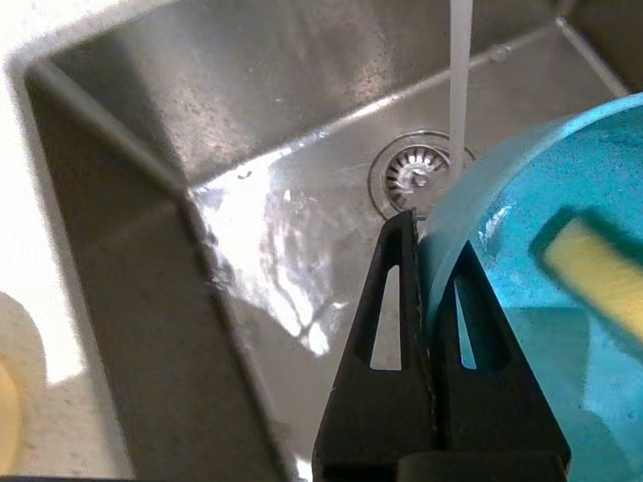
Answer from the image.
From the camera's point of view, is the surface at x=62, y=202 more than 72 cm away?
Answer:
No.
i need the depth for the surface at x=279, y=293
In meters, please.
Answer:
About 0.476 m from the camera.
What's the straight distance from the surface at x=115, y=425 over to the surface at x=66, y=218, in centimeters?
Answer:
The distance is about 12.8 cm.
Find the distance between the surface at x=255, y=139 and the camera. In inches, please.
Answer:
The surface at x=255, y=139 sits about 19.5 in away.
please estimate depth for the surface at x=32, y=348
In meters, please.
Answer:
0.259 m, roughly.
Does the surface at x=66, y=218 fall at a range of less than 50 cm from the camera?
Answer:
Yes.
